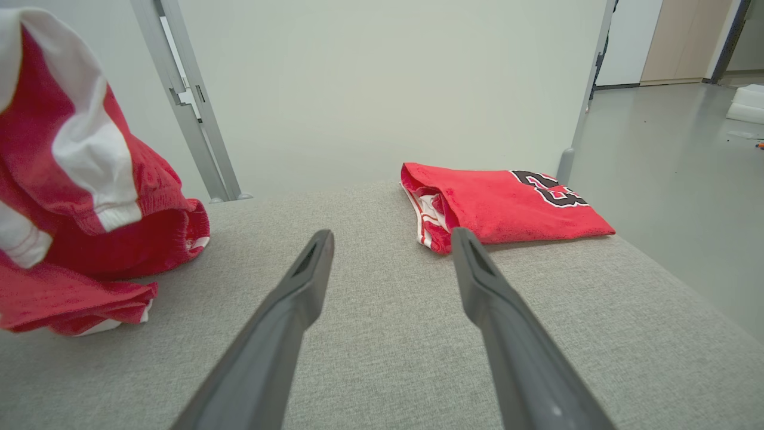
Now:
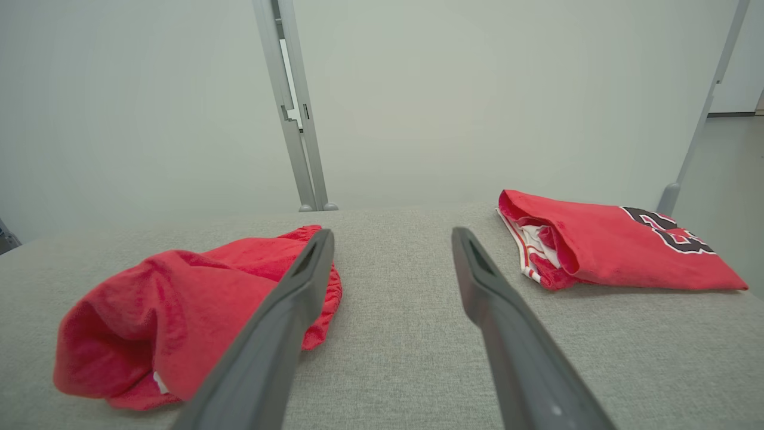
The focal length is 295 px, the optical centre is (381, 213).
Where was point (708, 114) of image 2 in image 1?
[595, 87]
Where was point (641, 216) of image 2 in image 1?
[527, 177]
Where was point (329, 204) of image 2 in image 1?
[243, 195]
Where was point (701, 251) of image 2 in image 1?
[576, 203]
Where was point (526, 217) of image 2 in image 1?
[422, 187]
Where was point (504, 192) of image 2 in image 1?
[404, 165]
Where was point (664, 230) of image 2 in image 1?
[546, 188]
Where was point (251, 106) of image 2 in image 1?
[134, 91]
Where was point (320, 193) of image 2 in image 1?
[231, 185]
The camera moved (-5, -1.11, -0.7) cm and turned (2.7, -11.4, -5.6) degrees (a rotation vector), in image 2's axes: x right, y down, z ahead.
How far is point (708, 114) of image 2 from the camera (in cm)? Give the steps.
Match in image 1: (595, 87)
Lens distortion: too large to triangulate
Depth ≈ 70.3 cm
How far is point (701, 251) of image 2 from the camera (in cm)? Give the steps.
Match in image 1: (576, 203)
Lens distortion: too large to triangulate
Depth ≈ 30.0 cm
